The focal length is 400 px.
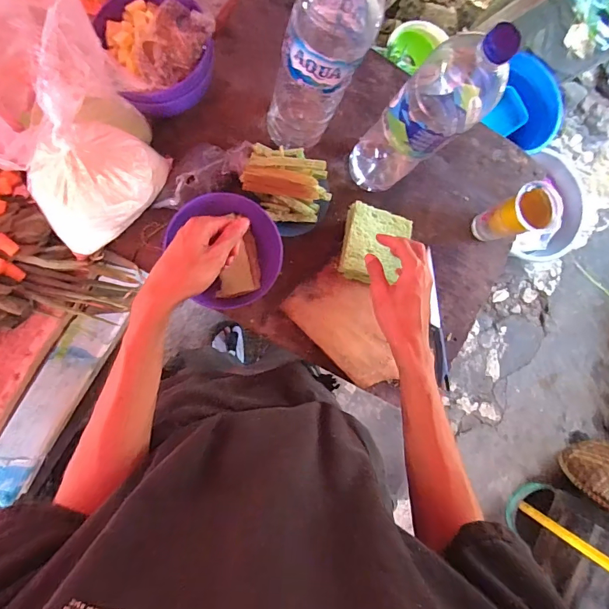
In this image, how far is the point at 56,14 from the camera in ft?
1.270

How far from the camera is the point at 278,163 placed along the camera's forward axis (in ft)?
1.852

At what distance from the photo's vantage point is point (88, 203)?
461 mm

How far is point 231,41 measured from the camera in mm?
628

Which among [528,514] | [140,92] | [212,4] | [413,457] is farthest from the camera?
[528,514]

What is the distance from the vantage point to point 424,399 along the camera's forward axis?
45.2cm

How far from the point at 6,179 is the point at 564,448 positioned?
78.29 inches

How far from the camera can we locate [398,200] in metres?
0.665

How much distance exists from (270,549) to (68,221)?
1.404 feet

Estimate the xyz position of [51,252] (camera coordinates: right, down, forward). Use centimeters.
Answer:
(-33.6, -6.8, 53.4)

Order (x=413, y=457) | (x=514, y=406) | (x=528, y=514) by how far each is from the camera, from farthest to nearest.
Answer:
(x=514, y=406) → (x=528, y=514) → (x=413, y=457)

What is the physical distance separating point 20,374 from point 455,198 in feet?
2.340

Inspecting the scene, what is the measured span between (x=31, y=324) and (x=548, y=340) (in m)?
1.766

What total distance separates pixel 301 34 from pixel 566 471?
1.659 meters

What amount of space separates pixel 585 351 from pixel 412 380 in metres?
1.615

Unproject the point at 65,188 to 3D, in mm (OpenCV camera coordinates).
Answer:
(-267, -130, 449)

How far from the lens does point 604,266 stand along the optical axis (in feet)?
5.709

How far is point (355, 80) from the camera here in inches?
26.34

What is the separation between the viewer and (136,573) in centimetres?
25.6

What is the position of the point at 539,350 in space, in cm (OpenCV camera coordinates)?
(96.2, 18.7, 164.5)

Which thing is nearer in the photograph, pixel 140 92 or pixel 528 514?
pixel 140 92
